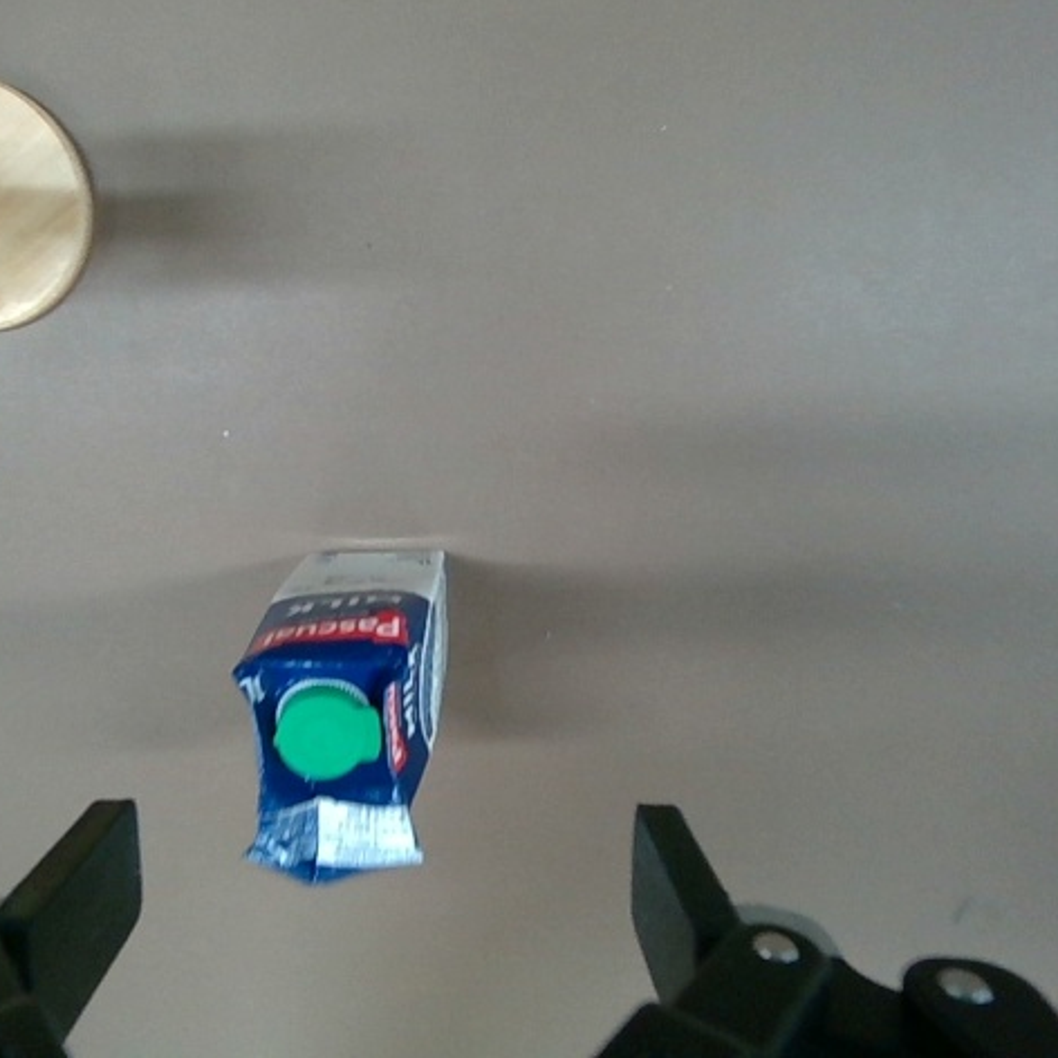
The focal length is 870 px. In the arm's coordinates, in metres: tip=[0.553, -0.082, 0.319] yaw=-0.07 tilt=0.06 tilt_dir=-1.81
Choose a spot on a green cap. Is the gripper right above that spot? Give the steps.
Green cap: pixel (330, 731)
Spot straight below the gripper: (418, 620)
Offset right in the picture ≈ -0.028 m
Offset up in the picture ≈ -0.025 m
Picture right, in the arm's axes = (cos(yaw), sin(yaw)) = (cos(-0.07), sin(-0.07)) = (0.998, -0.070)
Picture up, in the arm's axes = (-sin(yaw), cos(yaw)) = (0.070, 0.998)
Move = offset right × picture right + offset up × picture up = -0.028 × (0.998, -0.070) + (-0.025) × (0.070, 0.998) = (-0.030, -0.023) m
Target = tip + move = (0.553, -0.082) + (-0.030, -0.023) = (0.523, -0.105) m
Length of the move = √((-0.030)² + (-0.023)²) = 0.038 m
Lined up (within 0.02 m)? 0.038 ≥ 0.02, so no
